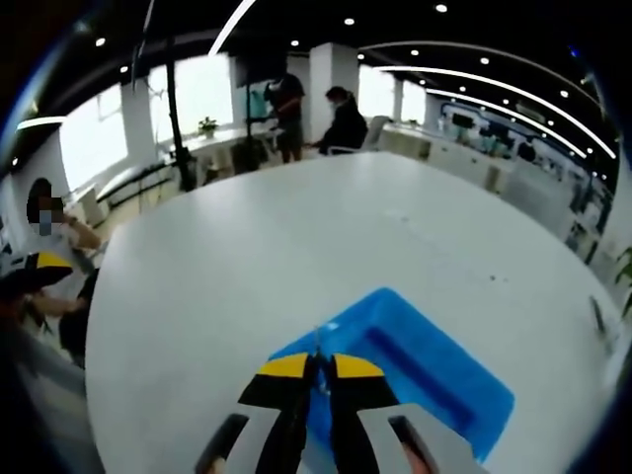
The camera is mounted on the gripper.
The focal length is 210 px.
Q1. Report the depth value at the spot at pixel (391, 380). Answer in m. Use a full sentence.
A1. From the viewpoint of this photo, the spot at pixel (391, 380) is 0.157m away.

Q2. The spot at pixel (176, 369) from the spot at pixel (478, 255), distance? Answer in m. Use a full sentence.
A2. As the crow flies, the spot at pixel (176, 369) to the spot at pixel (478, 255) is 0.478m.

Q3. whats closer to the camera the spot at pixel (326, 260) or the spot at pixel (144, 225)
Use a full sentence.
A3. Between the spot at pixel (326, 260) and the spot at pixel (144, 225), the lens is nearest to the spot at pixel (326, 260).

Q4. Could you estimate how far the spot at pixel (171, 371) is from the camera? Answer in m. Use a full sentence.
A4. Seen from the camera, the spot at pixel (171, 371) lies at a depth of 0.150m.

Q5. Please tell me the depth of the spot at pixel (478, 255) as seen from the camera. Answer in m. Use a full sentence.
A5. Relative to the camera, the spot at pixel (478, 255) sits at a depth of 0.302m.

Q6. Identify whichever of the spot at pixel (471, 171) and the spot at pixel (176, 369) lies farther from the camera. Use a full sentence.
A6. In terms of distance to the camera, between the spot at pixel (471, 171) and the spot at pixel (176, 369) the larger belongs to the spot at pixel (471, 171).

